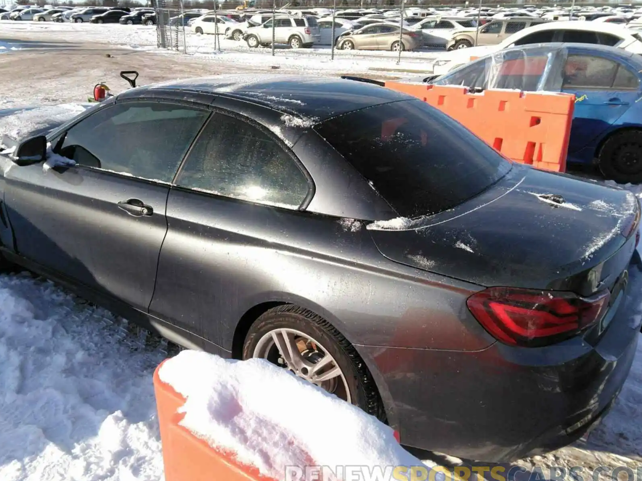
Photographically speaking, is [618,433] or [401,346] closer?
[401,346]

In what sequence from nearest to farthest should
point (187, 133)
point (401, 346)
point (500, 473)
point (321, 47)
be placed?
point (401, 346)
point (500, 473)
point (187, 133)
point (321, 47)

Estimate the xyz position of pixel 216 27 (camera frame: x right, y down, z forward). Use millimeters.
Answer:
(-4877, -9898, 24145)

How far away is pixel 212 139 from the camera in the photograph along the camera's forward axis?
9.28 ft

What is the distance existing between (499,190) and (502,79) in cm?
504

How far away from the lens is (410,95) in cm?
341

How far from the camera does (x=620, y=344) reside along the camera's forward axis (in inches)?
89.9

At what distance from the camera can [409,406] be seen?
7.12 feet

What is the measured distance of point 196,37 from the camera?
32.4 metres

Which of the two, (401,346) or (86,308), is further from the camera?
(86,308)

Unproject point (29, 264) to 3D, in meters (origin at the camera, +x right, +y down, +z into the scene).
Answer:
(-2.07, 0.17, 3.69)

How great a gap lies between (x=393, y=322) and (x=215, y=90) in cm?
173

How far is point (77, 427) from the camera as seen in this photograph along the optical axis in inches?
101

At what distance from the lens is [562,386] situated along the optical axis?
79.6 inches

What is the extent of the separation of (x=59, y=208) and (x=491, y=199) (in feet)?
8.56

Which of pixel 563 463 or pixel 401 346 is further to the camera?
pixel 563 463

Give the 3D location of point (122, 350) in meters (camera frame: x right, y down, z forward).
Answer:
(-1.24, 0.68, 3.27)

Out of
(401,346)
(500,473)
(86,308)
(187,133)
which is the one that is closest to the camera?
(401,346)

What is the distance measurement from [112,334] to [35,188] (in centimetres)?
113

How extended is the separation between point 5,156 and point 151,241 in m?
1.83

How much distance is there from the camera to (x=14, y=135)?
4.21 metres

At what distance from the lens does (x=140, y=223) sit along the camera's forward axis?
9.54 ft

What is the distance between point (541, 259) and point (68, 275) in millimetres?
2853
